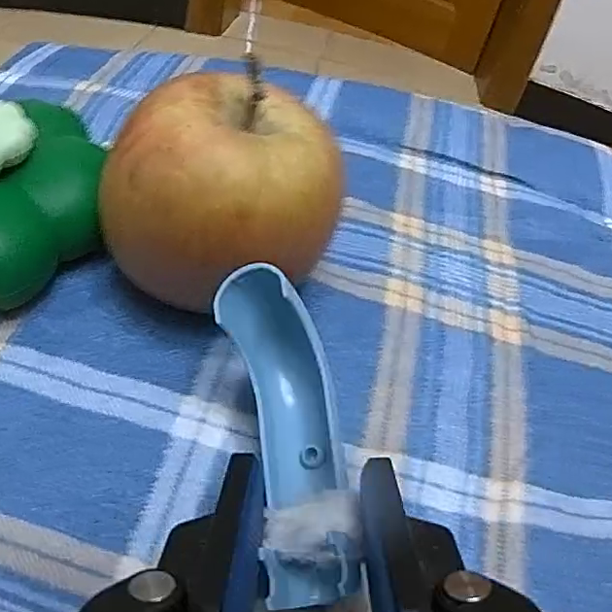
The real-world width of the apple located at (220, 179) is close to 6.2 centimeters.
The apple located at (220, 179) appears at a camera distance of 13.9 centimeters.
